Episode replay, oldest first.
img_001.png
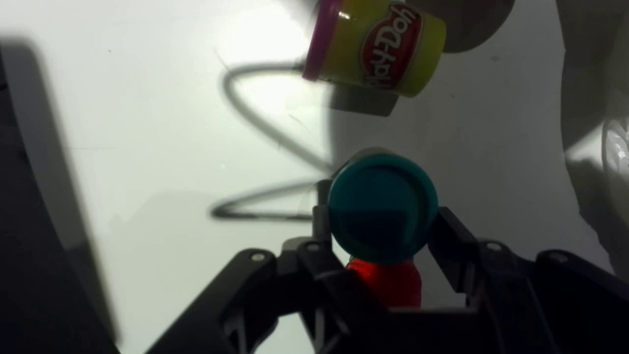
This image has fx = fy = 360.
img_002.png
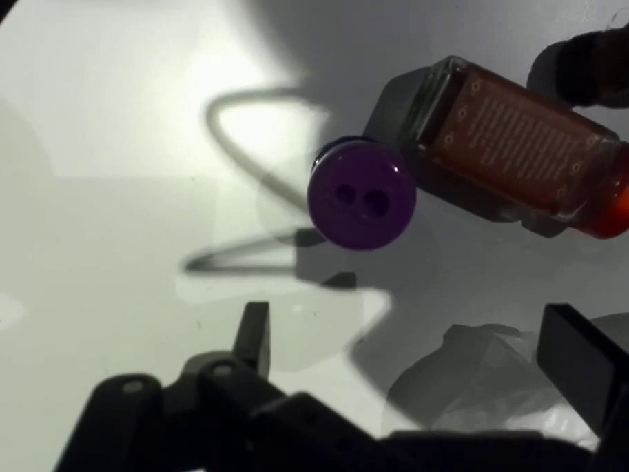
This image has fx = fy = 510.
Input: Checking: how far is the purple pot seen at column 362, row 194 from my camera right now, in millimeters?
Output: 205 millimetres
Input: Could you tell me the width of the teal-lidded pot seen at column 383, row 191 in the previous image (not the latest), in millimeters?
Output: 48 millimetres
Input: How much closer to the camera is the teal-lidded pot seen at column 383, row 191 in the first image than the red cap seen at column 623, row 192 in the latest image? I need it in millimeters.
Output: 56 millimetres
